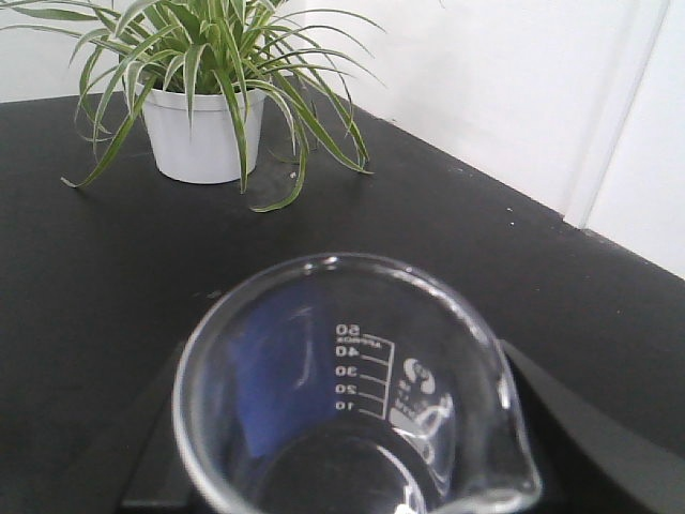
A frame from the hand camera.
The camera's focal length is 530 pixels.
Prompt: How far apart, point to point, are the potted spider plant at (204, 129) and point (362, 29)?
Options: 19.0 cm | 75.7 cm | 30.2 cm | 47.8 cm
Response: 47.8 cm

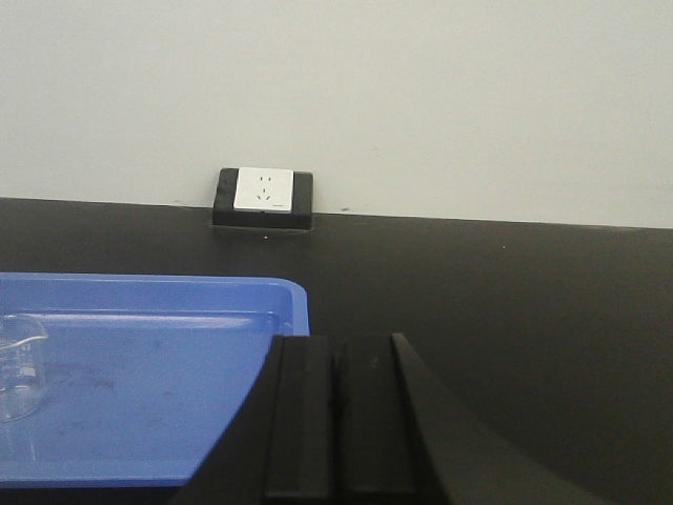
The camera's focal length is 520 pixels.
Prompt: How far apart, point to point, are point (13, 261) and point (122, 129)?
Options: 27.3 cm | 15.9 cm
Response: 27.3 cm

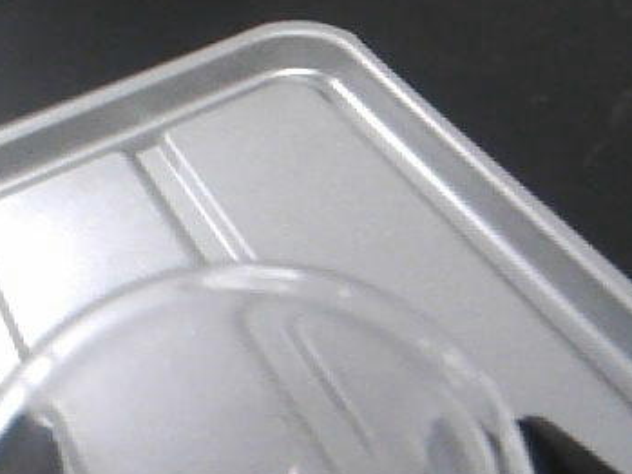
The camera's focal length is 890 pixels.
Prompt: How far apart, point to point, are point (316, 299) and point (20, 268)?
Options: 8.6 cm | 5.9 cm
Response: 5.9 cm

